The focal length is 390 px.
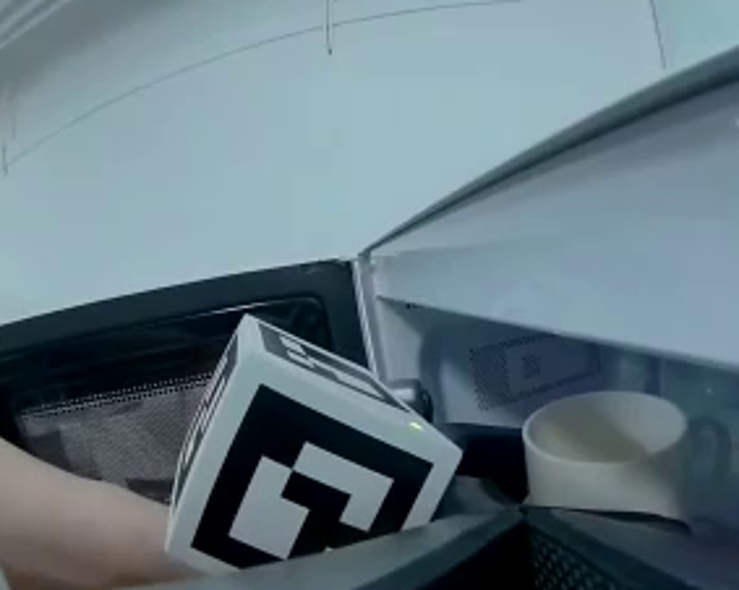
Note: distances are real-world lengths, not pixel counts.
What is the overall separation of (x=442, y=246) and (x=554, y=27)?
2.037m

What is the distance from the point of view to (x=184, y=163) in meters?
2.137

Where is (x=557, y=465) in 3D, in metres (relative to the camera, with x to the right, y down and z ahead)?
(0.081, 0.079, 0.154)

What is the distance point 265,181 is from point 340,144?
0.410 meters

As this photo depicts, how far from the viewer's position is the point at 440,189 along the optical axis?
1.739 m

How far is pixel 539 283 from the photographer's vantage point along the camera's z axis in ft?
0.226

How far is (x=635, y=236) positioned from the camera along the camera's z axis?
0.141 feet

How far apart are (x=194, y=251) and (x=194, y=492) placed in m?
2.221

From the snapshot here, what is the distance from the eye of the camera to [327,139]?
1888 mm

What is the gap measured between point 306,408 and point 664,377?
378mm

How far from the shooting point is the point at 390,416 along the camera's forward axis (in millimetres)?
113

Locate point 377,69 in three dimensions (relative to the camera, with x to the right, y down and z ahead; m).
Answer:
(-0.019, -1.057, 1.803)

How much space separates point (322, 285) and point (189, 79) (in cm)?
237.6

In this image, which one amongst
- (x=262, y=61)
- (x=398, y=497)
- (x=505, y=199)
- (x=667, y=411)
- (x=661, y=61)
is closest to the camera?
(x=505, y=199)

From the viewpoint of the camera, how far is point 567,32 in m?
1.512

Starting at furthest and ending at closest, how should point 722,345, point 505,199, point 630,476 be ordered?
point 630,476, point 505,199, point 722,345

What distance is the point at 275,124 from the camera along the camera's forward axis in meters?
1.964

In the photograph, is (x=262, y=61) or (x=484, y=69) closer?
(x=484, y=69)

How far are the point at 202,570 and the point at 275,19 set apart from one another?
241.6cm

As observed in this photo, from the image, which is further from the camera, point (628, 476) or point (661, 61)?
point (661, 61)

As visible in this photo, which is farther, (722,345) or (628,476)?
(628,476)

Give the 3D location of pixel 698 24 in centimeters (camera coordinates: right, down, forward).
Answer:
(99.5, -97.4, 88.0)

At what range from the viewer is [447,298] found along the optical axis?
0.410ft
